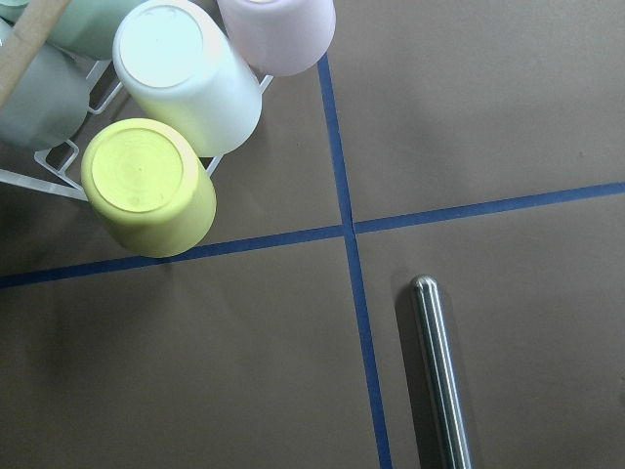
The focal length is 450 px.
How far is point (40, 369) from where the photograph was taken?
0.378 m

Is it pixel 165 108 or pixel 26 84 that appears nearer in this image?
pixel 165 108

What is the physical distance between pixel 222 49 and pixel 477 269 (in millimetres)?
264

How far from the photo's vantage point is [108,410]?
0.376 metres

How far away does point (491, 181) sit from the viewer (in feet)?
1.257

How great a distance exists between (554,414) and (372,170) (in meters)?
0.252

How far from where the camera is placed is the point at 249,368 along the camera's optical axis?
0.378 meters

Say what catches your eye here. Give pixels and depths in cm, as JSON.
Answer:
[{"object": "metal rod", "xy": [439, 371], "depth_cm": 35.9}]

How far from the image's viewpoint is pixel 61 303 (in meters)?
0.381

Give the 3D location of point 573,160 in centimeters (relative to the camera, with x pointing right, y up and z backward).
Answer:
(22.0, 6.5, -38.3)

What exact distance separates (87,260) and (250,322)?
0.484 feet

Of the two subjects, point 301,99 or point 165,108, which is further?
point 301,99

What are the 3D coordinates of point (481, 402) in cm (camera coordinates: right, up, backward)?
(13.9, -13.6, -37.4)

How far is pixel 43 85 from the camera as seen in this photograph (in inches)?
11.05

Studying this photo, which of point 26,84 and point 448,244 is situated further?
point 448,244

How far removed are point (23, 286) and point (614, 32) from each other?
549 millimetres

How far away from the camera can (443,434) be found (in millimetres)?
357

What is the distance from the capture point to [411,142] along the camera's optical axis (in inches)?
15.17
